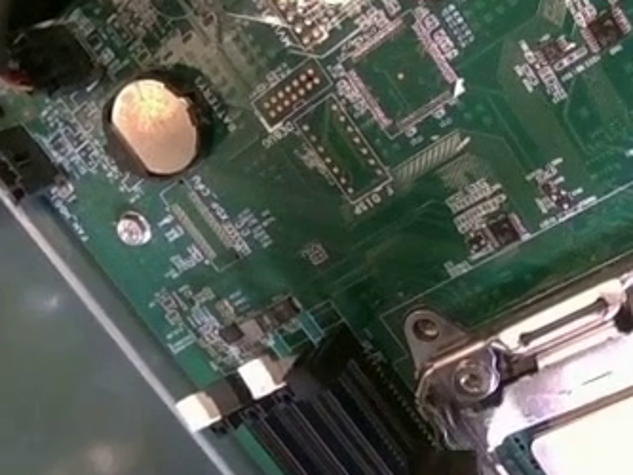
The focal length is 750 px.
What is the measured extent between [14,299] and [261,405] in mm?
57

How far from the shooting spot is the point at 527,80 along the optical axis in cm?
13.0

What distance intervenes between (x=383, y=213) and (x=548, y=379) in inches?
1.81

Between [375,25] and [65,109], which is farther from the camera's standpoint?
[65,109]

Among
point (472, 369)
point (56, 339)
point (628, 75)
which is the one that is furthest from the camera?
point (56, 339)

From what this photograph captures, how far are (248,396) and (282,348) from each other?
18 millimetres

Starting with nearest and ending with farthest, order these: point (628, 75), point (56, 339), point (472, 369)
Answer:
point (628, 75) < point (472, 369) < point (56, 339)

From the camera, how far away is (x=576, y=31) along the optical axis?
0.124 metres

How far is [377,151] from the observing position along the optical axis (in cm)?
14.5

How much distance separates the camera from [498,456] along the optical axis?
16.2 centimetres

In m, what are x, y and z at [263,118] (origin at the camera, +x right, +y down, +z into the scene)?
(-0.010, -0.024, 0.152)

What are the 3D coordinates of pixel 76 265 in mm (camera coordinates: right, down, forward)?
(-56, 7, 180)

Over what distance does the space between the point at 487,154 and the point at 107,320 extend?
9.8 cm

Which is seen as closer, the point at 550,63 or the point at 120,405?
the point at 550,63

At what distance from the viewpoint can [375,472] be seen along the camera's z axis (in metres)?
0.171

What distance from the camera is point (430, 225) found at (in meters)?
0.147

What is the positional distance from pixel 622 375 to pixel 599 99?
0.052 m

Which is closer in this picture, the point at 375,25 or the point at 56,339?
the point at 375,25

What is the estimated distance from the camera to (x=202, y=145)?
0.154m

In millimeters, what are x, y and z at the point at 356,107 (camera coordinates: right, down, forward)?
(8, -25, 144)

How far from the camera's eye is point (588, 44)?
0.124 meters

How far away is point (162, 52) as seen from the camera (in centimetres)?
15.4

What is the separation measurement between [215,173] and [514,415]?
0.261 ft
